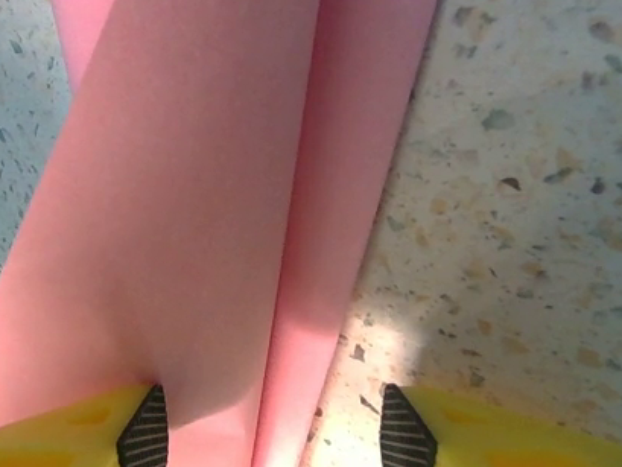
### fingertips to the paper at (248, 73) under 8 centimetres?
yes

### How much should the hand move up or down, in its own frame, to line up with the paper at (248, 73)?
up by 5.2 centimetres

